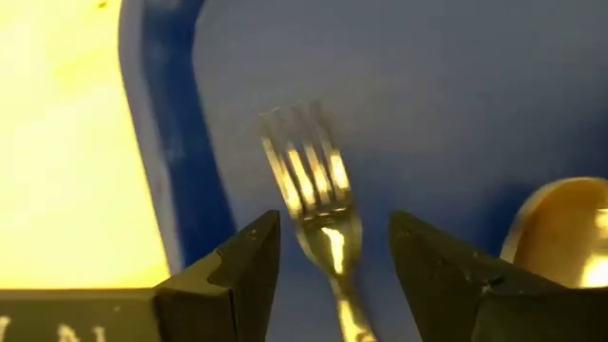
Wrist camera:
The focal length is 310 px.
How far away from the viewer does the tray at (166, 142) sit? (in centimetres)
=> 12.1 cm.
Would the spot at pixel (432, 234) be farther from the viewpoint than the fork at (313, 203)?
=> No.
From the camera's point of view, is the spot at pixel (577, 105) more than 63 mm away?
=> Yes.
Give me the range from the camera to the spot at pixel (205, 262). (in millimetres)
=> 67 mm.
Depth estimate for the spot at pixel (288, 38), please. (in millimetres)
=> 129 mm.
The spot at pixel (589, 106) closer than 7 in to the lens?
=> Yes.
